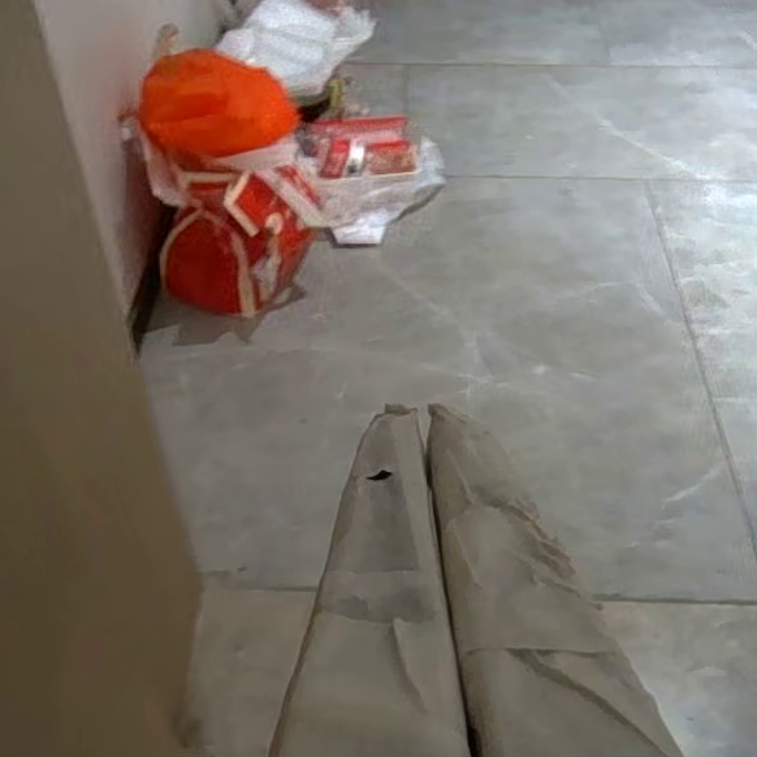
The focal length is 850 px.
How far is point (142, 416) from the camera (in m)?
0.654
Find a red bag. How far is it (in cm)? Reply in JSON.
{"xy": [239, 236], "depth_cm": 110.8}
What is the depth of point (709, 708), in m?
0.817
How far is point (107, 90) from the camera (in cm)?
102.1
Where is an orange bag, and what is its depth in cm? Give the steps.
Position in the image: (217, 112)
Edge pixels: (140, 122), (279, 83)
Size in the image = √((279 − 140)² + (122 − 83)²) = 144 px
True size ≈ 17.6 cm
Distance = focal length × true size ÷ size in the image = 850 × 17.6 ÷ 144 = 103.9 cm
